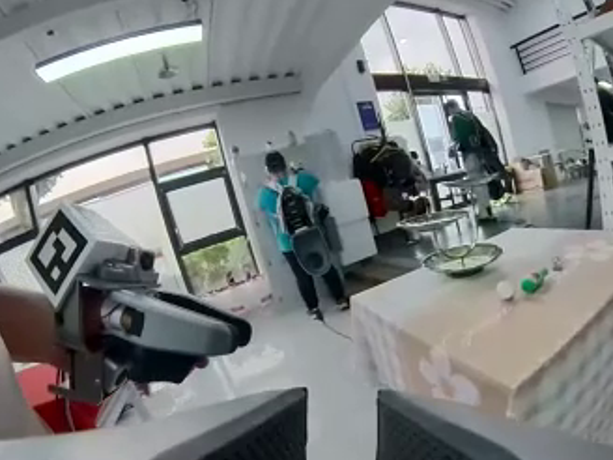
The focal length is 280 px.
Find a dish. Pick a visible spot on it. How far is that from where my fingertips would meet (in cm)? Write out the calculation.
Where the fingertips would meet: at (329, 388), depth ≈ 10.7 cm
Dish: at (464, 260), depth ≈ 81.7 cm
Forward = object depth - fingertip depth = 81.7 - 10.7 = 71.0 cm
Right of the fingertips ≈ 36.1 cm
Down from the fingertips ≈ -3.9 cm
Distance = √(forward² + right² + down²) = √(71.0² + 36.1² + (-3.9)²) = 79.7 cm
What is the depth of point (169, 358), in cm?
21.9
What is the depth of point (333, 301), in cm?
313.3
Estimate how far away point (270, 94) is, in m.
3.33
